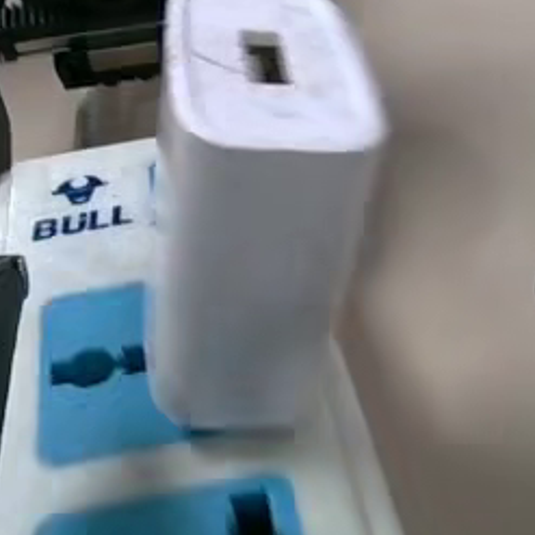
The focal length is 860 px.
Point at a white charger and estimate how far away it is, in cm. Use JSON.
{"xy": [267, 204], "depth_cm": 8.8}
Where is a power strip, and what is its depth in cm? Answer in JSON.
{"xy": [185, 494], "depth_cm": 11.3}
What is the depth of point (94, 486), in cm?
11.5
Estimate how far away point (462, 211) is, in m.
0.200
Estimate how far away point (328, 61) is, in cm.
10.1
